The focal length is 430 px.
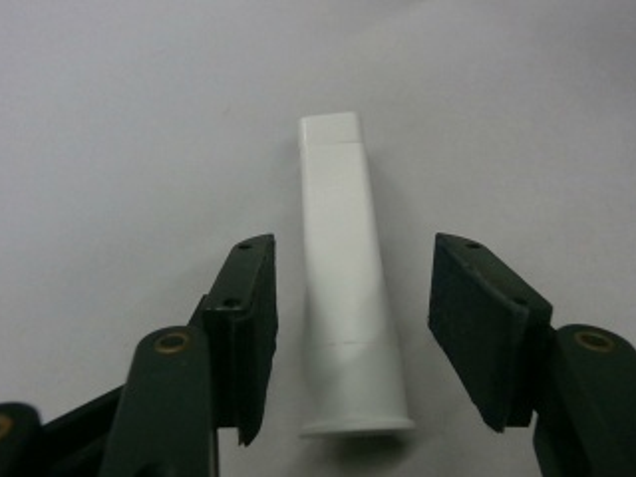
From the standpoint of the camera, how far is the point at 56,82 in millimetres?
179

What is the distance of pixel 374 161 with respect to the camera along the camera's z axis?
148 mm

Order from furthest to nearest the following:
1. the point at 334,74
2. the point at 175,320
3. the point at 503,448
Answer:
the point at 334,74, the point at 175,320, the point at 503,448

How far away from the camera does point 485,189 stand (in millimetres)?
140

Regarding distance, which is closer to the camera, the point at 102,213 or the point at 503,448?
the point at 503,448

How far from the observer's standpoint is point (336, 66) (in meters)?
0.168

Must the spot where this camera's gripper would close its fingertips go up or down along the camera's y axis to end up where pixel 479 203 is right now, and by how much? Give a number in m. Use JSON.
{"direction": "up", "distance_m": 0.019}

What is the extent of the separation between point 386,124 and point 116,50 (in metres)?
0.121

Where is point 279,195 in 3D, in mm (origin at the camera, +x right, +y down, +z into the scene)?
(-13, -14, 146)

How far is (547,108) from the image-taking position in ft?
0.496

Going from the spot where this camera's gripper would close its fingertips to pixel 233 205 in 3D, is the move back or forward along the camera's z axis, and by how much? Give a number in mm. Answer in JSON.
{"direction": "forward", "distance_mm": 32}

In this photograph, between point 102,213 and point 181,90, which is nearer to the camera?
point 102,213

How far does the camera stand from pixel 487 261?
0.081 metres

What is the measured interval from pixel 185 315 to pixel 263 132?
0.071 metres

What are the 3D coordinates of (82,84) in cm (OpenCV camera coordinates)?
(-9.7, -6.3, 17.7)

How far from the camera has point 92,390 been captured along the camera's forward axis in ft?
0.404

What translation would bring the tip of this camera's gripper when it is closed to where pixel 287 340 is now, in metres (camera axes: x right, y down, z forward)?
(-0.019, 0.022, 0.011)

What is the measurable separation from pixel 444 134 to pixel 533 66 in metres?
0.047

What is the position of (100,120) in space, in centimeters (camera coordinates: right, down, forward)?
(-8.5, -4.6, 16.8)

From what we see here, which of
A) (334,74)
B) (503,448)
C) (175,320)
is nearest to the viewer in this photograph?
(503,448)

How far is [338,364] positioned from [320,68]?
4.63 inches

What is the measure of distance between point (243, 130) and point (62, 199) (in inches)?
2.72

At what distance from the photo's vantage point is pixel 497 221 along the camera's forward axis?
0.135m

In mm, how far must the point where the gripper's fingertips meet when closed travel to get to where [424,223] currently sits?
35

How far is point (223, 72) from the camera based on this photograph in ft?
0.566

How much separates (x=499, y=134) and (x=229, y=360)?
124 millimetres
